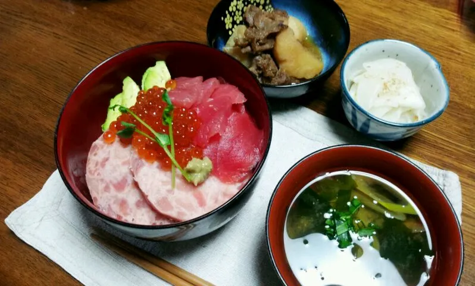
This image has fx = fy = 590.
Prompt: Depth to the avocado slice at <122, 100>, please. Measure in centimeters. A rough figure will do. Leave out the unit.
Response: 42

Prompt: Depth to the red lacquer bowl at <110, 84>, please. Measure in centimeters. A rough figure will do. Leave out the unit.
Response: 42

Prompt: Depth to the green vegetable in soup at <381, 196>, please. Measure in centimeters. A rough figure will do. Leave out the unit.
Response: 40

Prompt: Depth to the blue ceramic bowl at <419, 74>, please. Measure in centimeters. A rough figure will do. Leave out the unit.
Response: 45

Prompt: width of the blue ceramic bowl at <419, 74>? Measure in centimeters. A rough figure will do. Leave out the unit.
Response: 8

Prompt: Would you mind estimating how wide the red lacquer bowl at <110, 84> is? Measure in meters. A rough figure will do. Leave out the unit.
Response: 0.15

